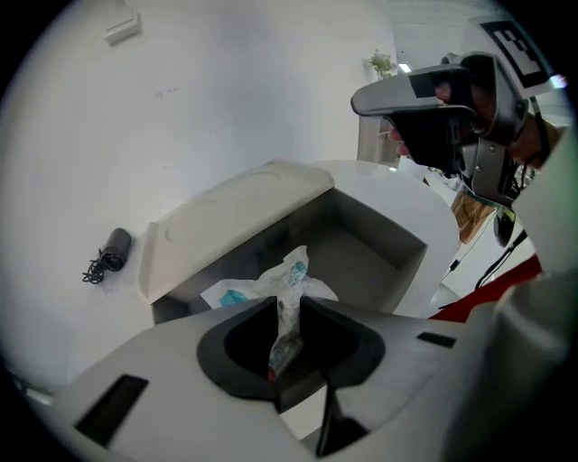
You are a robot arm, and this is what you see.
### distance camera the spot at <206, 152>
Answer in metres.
Looks like 0.332 metres.

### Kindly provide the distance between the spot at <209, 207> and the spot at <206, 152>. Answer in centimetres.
Around 28.7 centimetres.

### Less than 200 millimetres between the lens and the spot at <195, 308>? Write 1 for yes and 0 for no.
1

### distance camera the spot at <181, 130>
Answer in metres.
It's 0.256 metres away.

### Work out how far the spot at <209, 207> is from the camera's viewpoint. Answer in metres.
Its depth is about 0.171 metres.

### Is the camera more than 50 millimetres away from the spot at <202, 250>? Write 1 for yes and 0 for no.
1

